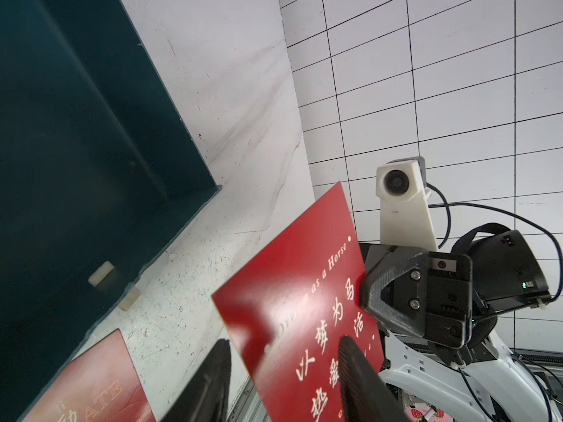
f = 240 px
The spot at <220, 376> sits 7.9 centimetres from the camera.
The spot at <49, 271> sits 14.0 centimetres from the camera.
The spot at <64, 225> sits 14.9 centimetres from the camera.
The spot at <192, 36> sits 27.3 centimetres from the camera.
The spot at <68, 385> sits 14.3 centimetres from the camera.
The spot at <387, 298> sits 19.9 centimetres from the camera.
